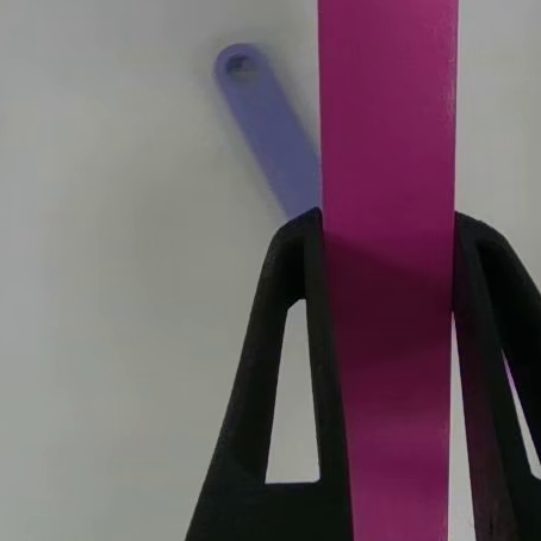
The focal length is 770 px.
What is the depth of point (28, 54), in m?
0.246
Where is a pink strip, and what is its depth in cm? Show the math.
Position in the image: (389, 205)
Edge pixels: (323, 229), (454, 231)
Size in the image = sqrt((454 - 323)^2 + (231 - 229)^2) = 131 px
Actual size ≈ 2.0 cm
Distance from the camera = focal length * actual size / size in the image = 770 * 2.0 / 131 = 11.8 cm
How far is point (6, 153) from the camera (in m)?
0.243
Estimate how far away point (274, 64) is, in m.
0.253
